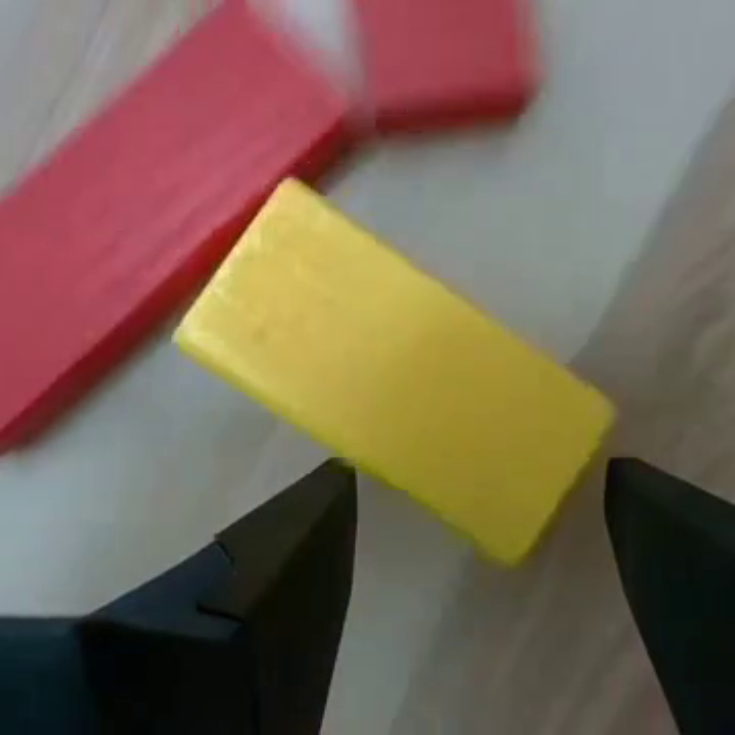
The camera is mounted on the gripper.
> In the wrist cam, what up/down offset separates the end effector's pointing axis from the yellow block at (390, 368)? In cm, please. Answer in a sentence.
Moving 2.4 centimeters up aligns it.
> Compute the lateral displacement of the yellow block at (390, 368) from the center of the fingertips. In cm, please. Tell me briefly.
Looks like 1.3 centimeters to the left.
